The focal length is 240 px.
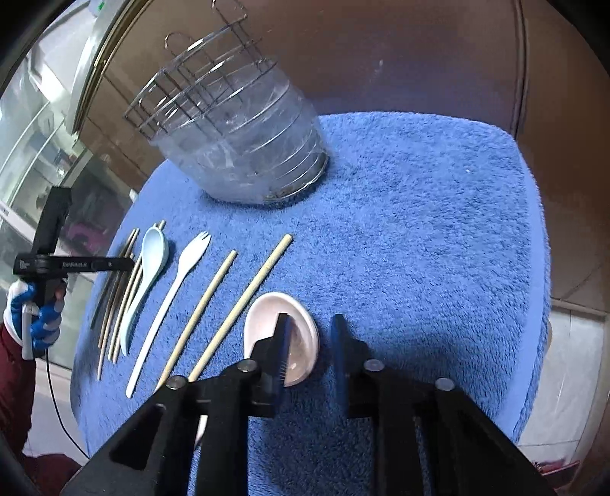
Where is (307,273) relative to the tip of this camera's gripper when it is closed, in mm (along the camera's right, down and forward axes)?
(-3, -28, 14)

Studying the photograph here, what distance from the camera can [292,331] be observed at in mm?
118

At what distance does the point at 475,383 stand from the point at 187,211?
0.966ft

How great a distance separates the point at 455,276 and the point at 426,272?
1.6cm

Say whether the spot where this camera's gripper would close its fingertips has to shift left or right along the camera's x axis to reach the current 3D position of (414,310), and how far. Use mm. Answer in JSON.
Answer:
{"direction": "right", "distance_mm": 52}

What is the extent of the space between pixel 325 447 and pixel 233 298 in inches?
4.44

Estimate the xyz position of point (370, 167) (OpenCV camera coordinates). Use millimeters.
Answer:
(45, -69, 162)

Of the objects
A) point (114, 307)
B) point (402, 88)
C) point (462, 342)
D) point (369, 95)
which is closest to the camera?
point (462, 342)

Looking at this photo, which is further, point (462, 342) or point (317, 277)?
point (317, 277)

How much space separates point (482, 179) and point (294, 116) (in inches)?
5.24

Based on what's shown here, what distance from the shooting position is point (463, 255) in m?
0.11

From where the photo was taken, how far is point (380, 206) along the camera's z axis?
144 millimetres

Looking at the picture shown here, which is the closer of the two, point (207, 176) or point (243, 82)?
point (243, 82)

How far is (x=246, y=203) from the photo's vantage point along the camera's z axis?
196 millimetres

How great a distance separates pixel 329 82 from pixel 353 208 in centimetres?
14.3

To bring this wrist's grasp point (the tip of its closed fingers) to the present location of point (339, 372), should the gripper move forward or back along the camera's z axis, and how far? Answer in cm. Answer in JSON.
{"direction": "back", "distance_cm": 5.0}

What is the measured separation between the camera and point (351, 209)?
152 mm

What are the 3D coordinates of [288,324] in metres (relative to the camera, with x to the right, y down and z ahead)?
(-0.010, 0.031, 0.109)

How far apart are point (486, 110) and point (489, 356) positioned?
7.95 inches

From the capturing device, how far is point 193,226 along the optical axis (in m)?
0.22

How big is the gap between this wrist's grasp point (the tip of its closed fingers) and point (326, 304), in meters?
0.01

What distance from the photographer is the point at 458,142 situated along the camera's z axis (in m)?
0.14

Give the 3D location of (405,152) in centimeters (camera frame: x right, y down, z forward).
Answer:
(7.3, -8.3, 15.7)

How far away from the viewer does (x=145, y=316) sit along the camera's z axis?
0.623 ft

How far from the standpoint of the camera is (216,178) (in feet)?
0.55

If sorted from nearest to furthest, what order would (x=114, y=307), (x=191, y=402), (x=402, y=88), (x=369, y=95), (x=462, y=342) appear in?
(x=191, y=402) → (x=462, y=342) → (x=402, y=88) → (x=369, y=95) → (x=114, y=307)

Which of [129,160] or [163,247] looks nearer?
[163,247]
